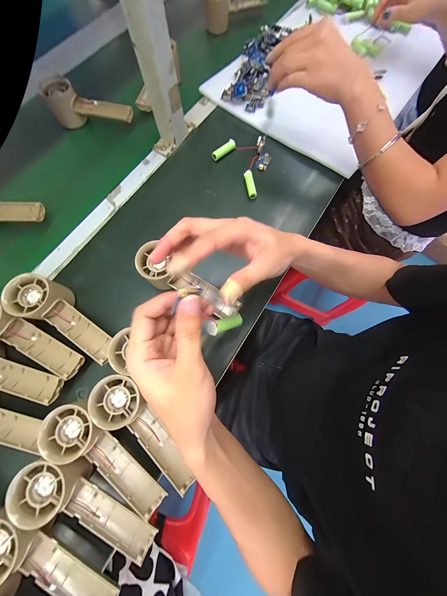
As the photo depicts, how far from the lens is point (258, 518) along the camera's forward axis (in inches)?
8.13

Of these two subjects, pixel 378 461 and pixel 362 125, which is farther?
pixel 362 125

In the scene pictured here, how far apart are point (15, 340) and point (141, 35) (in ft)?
1.426

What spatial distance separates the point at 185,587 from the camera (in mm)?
461

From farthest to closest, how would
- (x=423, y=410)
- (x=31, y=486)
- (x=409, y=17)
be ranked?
1. (x=409, y=17)
2. (x=31, y=486)
3. (x=423, y=410)

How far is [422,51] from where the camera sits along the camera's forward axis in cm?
47.3

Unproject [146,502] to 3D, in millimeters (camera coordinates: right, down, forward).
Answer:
(-89, 234, 232)

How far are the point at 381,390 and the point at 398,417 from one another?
32 millimetres

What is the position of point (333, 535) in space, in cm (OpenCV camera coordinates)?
(10.8, 23.3, 19.9)

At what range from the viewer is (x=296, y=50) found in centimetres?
26.6

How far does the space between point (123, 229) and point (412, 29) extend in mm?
784

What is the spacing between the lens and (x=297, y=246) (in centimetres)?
22.7

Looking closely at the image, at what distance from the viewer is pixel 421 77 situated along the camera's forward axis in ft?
1.749

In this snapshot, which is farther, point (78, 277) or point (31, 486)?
point (78, 277)

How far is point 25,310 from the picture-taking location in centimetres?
26.0

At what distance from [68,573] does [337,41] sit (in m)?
0.698

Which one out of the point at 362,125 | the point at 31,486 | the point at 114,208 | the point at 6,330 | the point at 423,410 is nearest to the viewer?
the point at 423,410

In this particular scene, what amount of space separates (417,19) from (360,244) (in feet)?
1.519

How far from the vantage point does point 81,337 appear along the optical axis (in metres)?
0.279

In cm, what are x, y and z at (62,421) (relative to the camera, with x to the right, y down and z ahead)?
(-18.2, 14.0, 23.0)

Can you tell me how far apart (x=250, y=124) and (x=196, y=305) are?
452mm

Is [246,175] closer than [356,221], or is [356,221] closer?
[246,175]

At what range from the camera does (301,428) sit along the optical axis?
1.034 feet
